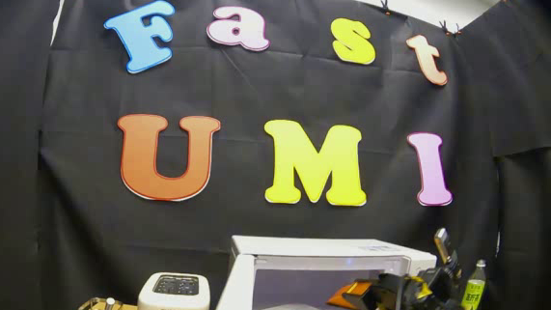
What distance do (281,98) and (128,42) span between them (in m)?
0.562

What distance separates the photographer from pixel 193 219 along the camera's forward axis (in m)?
0.844

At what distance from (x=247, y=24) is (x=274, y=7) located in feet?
0.534

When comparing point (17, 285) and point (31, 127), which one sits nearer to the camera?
point (17, 285)

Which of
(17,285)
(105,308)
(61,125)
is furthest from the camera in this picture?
(61,125)

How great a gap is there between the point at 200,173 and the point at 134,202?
218mm

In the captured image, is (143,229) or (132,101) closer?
(143,229)

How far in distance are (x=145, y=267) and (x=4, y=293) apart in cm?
42.9

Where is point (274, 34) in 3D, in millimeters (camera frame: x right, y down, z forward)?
(37, -496, 1070)

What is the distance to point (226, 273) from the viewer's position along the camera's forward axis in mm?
826

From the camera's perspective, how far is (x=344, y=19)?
45.82 inches

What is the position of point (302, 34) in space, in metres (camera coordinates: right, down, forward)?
(0.143, -0.507, 1.096)

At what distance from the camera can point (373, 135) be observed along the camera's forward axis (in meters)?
1.060

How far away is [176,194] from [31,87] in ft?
1.945

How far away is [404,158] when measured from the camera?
104.6 centimetres

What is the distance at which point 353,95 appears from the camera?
42.81 inches

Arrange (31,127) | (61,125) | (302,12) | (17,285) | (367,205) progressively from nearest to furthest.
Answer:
(17,285) < (31,127) < (61,125) < (367,205) < (302,12)

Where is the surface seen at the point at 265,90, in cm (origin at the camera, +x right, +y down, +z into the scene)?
(-1.9, -24.0, 101.3)

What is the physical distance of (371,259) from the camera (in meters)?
0.528

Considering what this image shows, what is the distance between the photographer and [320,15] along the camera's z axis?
3.728ft

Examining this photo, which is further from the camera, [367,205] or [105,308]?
[367,205]

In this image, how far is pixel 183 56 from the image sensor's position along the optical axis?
0.974 meters

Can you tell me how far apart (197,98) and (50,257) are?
2.434ft
